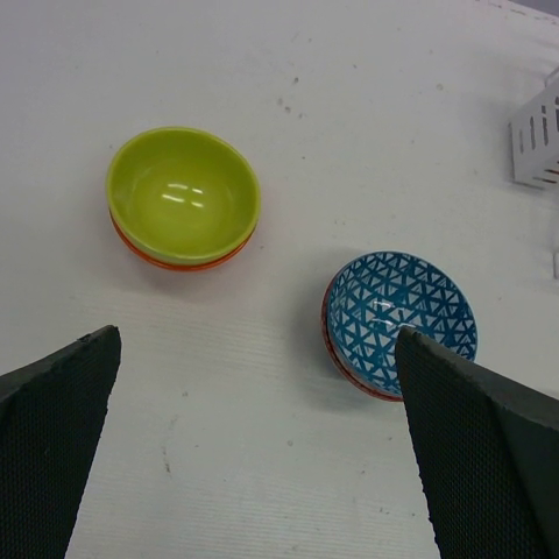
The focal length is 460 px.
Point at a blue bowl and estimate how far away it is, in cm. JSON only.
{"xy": [384, 291], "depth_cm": 38.4}
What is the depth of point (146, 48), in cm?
43.5
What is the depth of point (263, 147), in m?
0.43
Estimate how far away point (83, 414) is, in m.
0.12
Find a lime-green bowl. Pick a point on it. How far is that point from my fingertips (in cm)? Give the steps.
Where the fingertips would meet: at (252, 358), depth ≈ 14.8 cm
Lime-green bowl: at (183, 191), depth ≈ 37.1 cm
Forward = object depth - fingertip depth = 37.1 - 14.8 = 22.3 cm
Right of the fingertips ≈ -6.9 cm
Down from the fingertips ≈ -9.9 cm
Distance = √(forward² + right² + down²) = √(22.3² + (-6.9)² + (-9.9)²) = 25.4 cm
